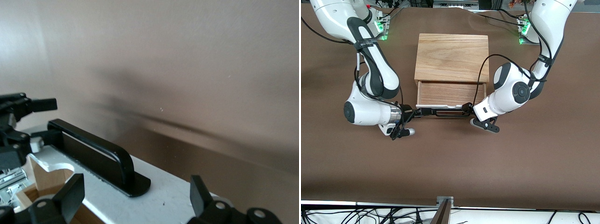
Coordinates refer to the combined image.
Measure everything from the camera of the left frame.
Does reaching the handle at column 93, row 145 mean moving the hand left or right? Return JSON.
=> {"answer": "left"}
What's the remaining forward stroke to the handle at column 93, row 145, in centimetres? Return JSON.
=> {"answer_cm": 5.5}
